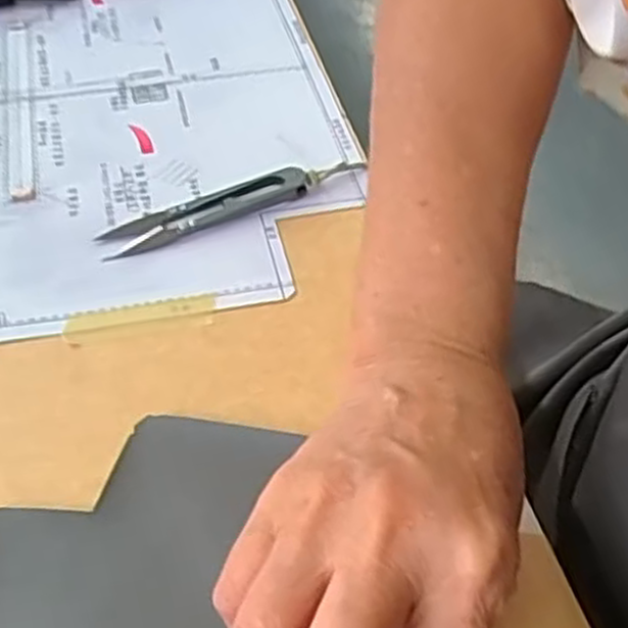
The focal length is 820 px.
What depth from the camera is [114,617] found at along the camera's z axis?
0.852 ft

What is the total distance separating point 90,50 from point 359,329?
0.315 metres

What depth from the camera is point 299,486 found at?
230 millimetres

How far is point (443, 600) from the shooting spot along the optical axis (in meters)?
0.209

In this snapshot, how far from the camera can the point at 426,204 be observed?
289 mm

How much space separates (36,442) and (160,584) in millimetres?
82

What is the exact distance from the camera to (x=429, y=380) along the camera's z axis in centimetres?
25.8

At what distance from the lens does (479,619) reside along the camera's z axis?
0.689ft

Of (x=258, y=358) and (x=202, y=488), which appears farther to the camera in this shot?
(x=258, y=358)

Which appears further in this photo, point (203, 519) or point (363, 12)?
point (363, 12)

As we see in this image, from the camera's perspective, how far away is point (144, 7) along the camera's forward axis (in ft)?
1.789

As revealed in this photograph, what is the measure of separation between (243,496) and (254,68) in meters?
0.293

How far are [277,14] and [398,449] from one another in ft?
1.267

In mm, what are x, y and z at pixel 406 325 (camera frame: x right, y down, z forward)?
(31, 4, 273)

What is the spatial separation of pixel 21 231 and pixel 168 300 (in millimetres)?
88

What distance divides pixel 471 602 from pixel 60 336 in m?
0.215

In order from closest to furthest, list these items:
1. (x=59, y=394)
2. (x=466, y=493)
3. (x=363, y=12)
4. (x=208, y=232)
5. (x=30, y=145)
(x=466, y=493)
(x=59, y=394)
(x=208, y=232)
(x=30, y=145)
(x=363, y=12)

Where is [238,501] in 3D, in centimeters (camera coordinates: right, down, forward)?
(-2.7, 6.8, 29.1)

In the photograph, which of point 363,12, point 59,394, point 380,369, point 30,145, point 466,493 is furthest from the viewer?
point 363,12

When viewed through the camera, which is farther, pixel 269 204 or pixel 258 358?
pixel 269 204

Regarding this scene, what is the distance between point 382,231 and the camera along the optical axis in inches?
11.58

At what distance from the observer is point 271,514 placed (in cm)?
23.3

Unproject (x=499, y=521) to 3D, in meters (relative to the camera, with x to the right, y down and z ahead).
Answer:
(0.050, 0.056, 0.215)
